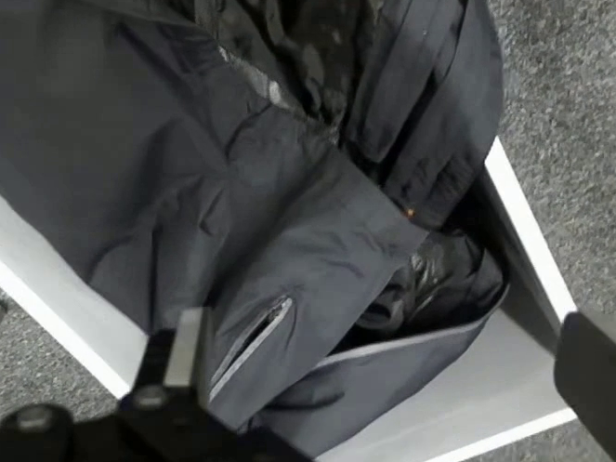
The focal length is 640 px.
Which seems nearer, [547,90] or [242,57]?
[242,57]

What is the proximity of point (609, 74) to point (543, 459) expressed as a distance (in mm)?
1078

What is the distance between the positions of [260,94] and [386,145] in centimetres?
12.4

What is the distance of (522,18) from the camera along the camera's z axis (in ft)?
3.81

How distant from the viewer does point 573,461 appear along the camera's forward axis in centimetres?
180.0

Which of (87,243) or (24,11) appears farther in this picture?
(87,243)

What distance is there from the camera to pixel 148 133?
0.47 metres

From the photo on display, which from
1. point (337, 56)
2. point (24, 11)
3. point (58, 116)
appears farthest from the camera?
point (337, 56)

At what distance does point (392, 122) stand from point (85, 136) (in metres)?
0.23

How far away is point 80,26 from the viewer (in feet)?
1.28

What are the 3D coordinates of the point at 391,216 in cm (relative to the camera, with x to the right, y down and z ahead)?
(6.3, -1.1, 49.7)

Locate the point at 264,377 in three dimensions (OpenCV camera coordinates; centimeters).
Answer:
(-4.0, 13.3, 56.8)

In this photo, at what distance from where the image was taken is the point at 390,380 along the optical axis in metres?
0.59

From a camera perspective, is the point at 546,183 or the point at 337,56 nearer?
the point at 337,56

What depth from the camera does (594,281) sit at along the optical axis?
1.48 m

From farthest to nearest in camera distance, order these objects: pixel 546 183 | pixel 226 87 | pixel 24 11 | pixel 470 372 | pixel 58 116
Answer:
pixel 546 183, pixel 470 372, pixel 226 87, pixel 58 116, pixel 24 11

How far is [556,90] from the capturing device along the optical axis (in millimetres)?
1238

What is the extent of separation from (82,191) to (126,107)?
0.08 metres

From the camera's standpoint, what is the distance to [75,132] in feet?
1.44

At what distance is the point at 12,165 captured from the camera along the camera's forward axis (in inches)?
18.09

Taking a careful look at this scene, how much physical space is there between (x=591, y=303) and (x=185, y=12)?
4.302 feet

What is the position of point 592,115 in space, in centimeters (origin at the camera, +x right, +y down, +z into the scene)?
(53.8, -21.8, 126.9)

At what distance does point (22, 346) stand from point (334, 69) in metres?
1.26
